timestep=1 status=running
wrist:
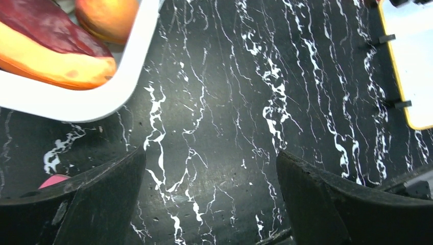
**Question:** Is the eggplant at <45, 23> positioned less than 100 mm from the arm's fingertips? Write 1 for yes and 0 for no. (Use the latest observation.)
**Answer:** 0

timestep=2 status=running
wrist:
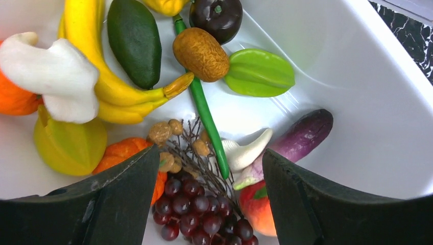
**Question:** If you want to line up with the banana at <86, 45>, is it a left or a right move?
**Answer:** left

